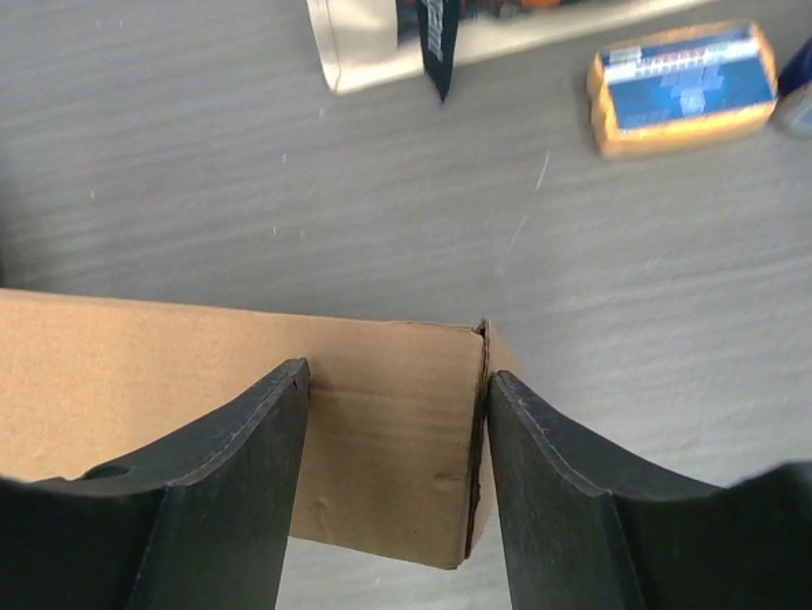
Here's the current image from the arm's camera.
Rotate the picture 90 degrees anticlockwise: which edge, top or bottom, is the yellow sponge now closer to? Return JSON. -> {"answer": "top"}
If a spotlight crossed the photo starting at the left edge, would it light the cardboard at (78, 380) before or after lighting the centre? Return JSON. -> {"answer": "before"}
